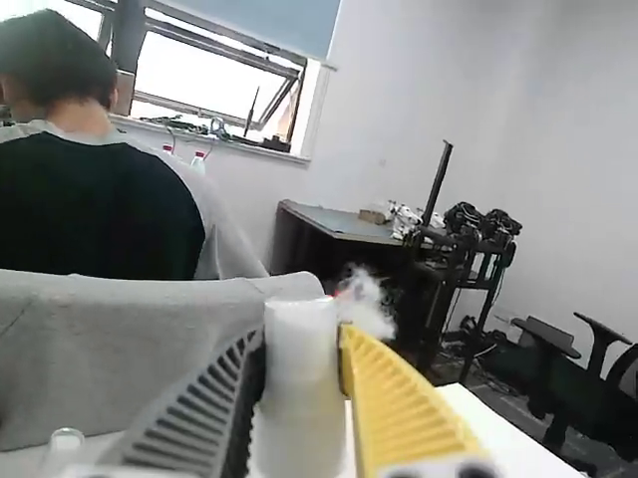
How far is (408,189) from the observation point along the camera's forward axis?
2.96 metres

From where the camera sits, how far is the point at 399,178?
2907 millimetres

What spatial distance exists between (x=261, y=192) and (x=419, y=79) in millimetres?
1235

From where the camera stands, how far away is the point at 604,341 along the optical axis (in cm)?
155.9

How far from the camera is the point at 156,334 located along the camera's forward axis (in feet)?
1.51

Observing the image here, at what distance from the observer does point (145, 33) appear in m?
2.02

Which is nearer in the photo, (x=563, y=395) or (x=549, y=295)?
(x=563, y=395)

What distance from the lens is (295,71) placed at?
95.63 inches

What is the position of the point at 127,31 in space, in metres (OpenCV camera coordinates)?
(-0.851, -0.919, 1.985)

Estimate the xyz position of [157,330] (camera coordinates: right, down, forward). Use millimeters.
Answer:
(-167, 92, 460)

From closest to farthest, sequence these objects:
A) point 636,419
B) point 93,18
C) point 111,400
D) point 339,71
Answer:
1. point 111,400
2. point 636,419
3. point 93,18
4. point 339,71

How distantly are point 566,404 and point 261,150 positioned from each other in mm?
1785

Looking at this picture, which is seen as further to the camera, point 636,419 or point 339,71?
point 339,71

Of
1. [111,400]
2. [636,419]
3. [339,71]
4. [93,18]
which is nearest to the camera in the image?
[111,400]

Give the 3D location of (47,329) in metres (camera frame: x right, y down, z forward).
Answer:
(-0.244, 0.079, 0.403)

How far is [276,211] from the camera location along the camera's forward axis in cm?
256.1

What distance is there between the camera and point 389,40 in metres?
2.63

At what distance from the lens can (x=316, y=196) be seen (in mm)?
2648

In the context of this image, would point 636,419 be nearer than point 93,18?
Yes

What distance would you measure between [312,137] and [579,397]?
1.76 meters

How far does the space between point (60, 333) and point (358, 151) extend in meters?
2.43

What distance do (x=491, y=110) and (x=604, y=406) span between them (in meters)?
2.14

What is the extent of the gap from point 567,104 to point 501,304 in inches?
48.93
